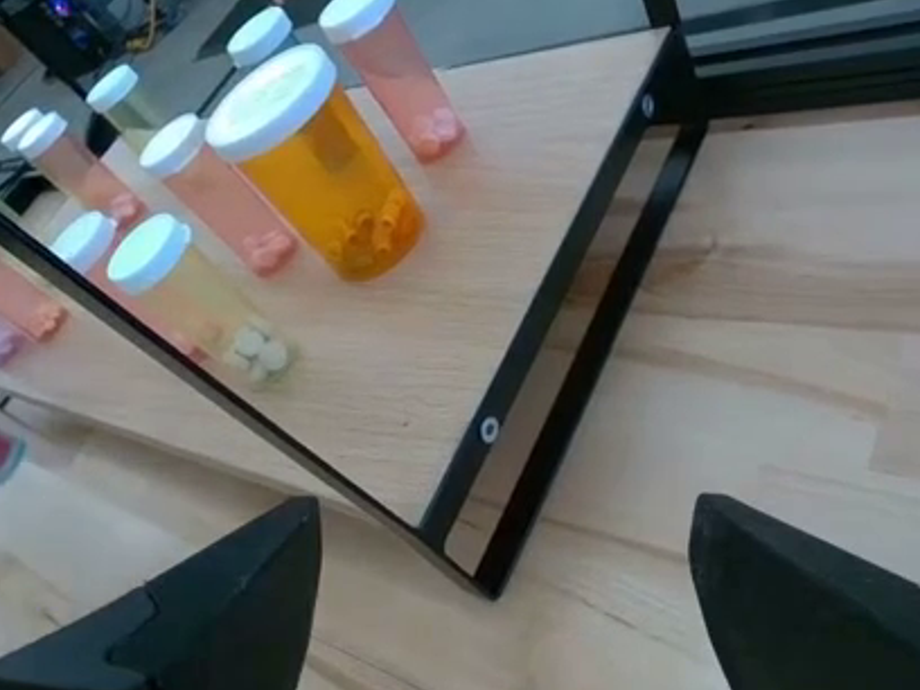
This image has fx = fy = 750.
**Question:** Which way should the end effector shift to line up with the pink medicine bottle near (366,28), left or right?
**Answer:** left

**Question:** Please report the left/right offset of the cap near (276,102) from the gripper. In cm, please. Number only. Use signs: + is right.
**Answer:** -5.1

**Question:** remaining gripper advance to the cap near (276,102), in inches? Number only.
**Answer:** 4.4

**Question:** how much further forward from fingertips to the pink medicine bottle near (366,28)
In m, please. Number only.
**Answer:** 0.145

